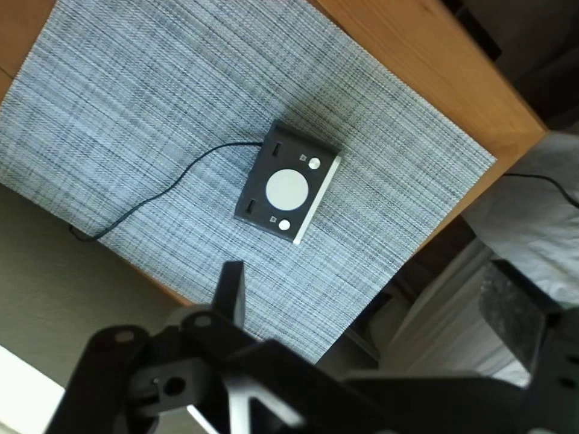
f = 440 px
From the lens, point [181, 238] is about 19.4 inches away.
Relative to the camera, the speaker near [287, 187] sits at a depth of 16.1 inches.
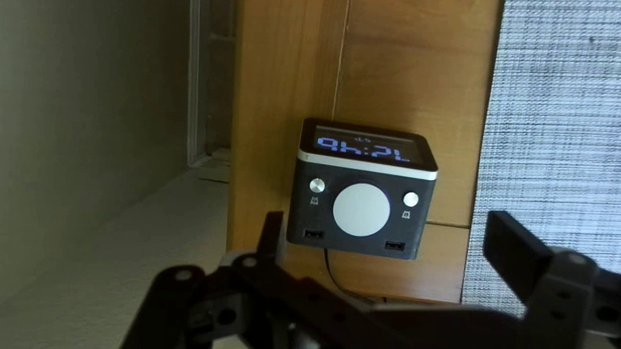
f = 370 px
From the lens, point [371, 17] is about 11.2 inches away.
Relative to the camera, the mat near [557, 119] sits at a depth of 11.8 inches.
